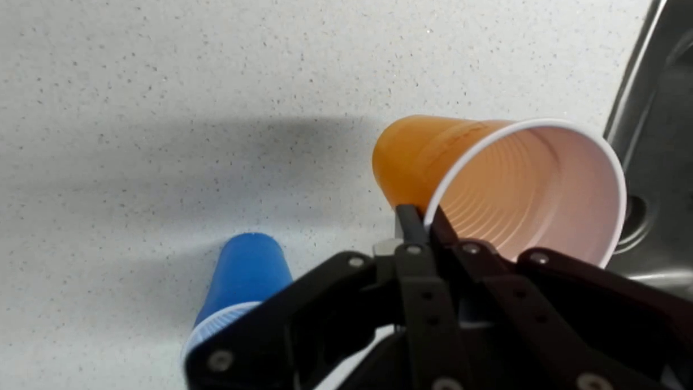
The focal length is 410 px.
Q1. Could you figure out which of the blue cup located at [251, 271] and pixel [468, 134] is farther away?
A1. The blue cup located at [251, 271]

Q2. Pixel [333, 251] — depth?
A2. 15.6 inches

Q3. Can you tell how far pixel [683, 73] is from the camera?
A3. 14.9 inches

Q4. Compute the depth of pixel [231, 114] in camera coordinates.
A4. 12.5 inches

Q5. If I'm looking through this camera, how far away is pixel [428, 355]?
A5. 3.0 inches

